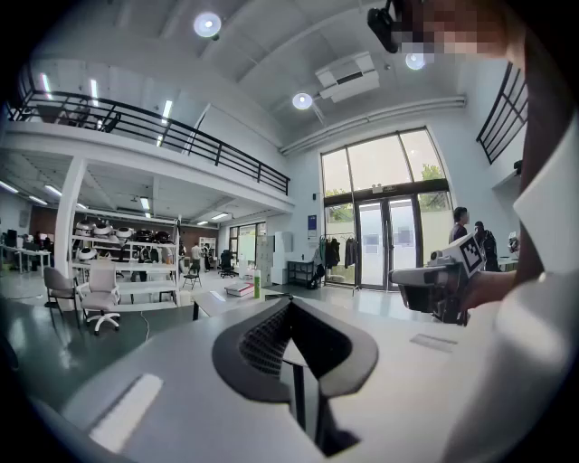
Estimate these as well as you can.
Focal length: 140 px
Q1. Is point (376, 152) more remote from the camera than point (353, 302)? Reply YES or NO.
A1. YES

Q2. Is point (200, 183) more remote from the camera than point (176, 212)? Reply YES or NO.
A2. NO

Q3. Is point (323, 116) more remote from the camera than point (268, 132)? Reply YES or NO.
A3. NO

